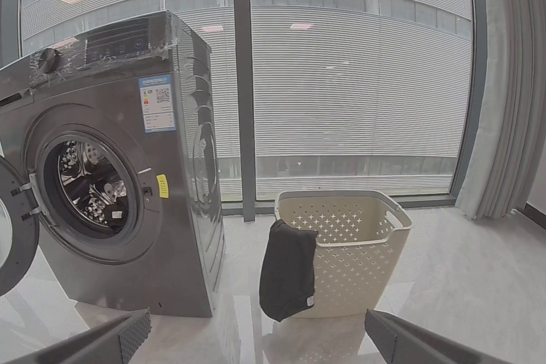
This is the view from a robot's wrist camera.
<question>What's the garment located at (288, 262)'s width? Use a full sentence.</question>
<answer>The width across the garment located at (288, 262) works out to 13.5 centimetres.</answer>
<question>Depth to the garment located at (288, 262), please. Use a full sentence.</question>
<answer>In this image, the depth of the garment located at (288, 262) is roughly 53.8 centimetres.</answer>
